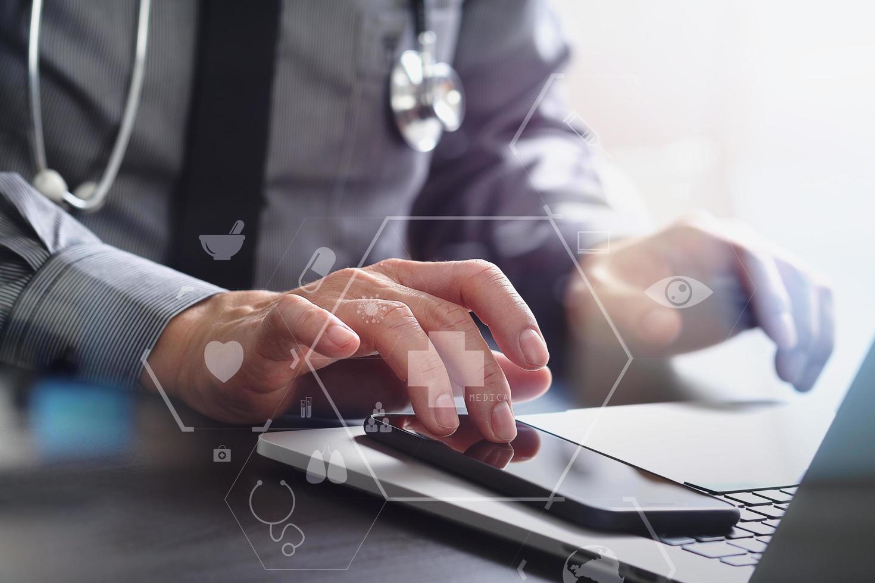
Query: Before I go further, how long is the smartphone @ [562, 475]?
A: 6 cm B: 13 cm C: 3 cm
Result: B
